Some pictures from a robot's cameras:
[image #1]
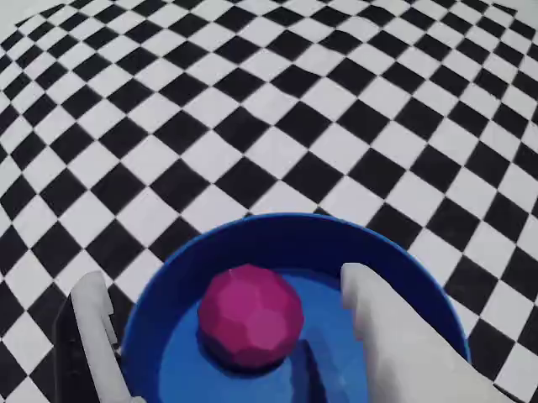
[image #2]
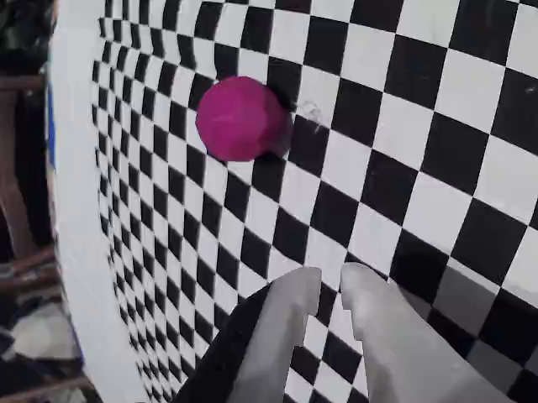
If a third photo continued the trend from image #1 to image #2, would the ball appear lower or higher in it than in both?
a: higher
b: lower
a
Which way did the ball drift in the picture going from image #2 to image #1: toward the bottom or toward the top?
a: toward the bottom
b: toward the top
a
